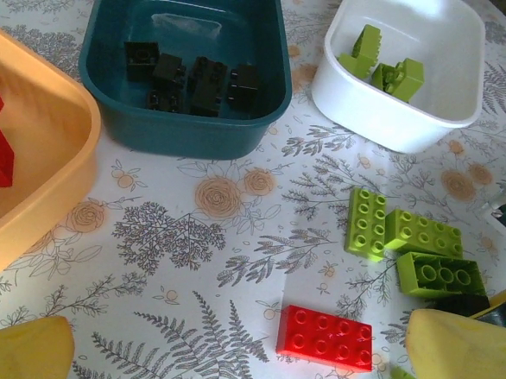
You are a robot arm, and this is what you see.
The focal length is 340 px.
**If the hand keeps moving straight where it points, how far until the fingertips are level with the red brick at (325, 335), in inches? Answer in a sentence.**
The forward distance from the fingertips along the gripper's pointing direction to the red brick at (325, 335) is 4.0in.

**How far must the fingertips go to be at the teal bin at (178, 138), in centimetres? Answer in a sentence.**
Measured from the fingertips, the teal bin at (178, 138) is 19.6cm away.

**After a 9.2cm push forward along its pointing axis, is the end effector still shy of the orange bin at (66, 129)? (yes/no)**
Yes.

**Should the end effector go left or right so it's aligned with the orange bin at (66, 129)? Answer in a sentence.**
In this image, the orange bin at (66, 129) sits on the gripper's left.

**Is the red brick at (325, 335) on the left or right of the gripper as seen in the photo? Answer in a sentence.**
Relative to my fingers, the red brick at (325, 335) is on my right.

